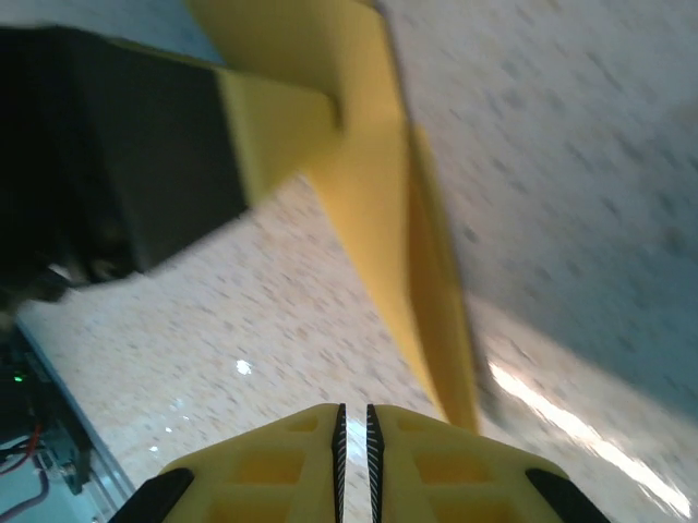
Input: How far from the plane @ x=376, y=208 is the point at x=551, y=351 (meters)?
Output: 0.063 m.
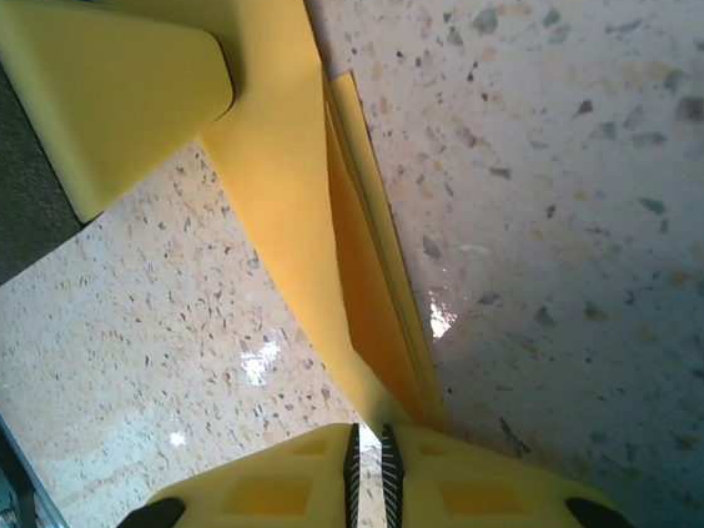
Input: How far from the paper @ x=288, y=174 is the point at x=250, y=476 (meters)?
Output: 0.056 m.
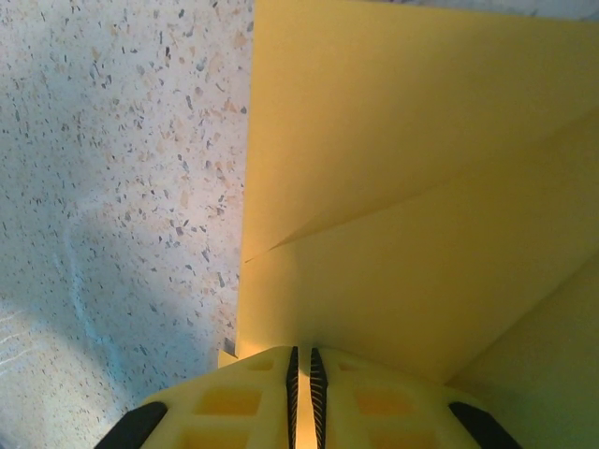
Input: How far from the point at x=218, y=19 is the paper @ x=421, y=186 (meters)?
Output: 0.060 m.
